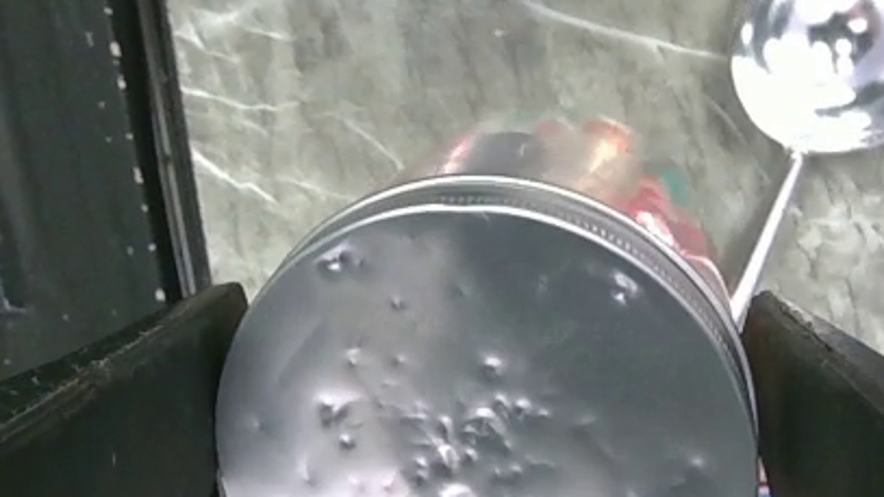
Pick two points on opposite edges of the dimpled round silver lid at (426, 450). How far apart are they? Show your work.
Actual span ≈ 8.1 cm
Edge pixels: (220, 450), (754, 450)
Span in pixels = 754 − 220 = 534 px
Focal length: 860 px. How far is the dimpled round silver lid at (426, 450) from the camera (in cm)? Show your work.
Depth = focal length × actual span / span in pixels = 860 × 8.1 / 534 = 13.0 cm
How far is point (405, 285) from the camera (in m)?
0.12
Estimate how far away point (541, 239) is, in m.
0.12
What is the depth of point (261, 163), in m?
0.28
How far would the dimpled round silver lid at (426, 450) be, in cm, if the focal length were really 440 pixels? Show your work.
Depth = focal length × actual span / span in pixels = 440 × 8.1 / 534 = 6.7 cm
